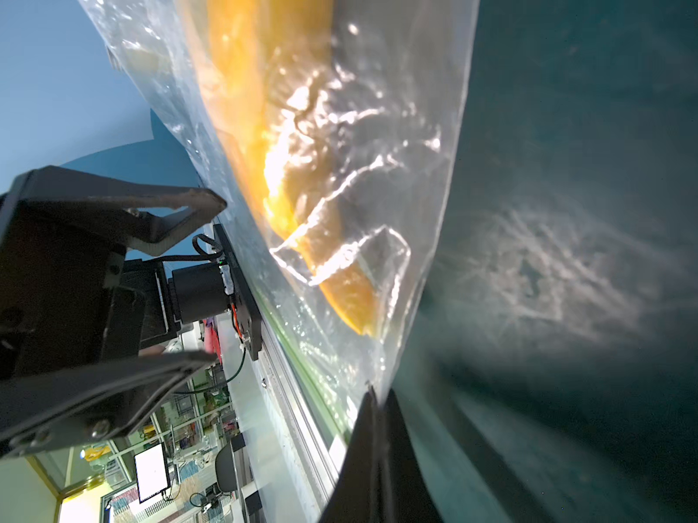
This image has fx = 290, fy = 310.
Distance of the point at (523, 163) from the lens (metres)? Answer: It's roughly 0.052 m from the lens.
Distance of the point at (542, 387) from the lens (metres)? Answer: It's roughly 0.060 m from the lens.
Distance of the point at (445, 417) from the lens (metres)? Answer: It's roughly 0.087 m from the lens.
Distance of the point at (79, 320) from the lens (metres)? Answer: It's roughly 0.152 m from the lens.
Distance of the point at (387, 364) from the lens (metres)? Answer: It's roughly 0.093 m from the lens.
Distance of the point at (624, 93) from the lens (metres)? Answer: It's roughly 0.039 m from the lens.
